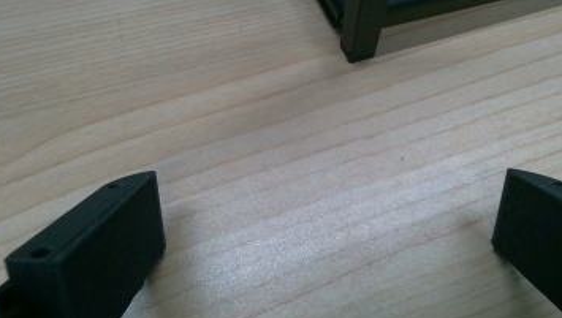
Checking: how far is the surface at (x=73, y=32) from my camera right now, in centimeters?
11.2 cm
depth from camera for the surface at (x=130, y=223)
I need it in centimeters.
6.1 cm
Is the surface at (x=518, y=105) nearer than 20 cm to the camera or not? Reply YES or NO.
YES
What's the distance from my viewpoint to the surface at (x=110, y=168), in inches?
3.6 in
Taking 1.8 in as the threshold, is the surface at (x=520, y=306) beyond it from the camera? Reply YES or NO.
YES
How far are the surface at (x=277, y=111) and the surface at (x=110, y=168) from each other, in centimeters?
4.7 cm
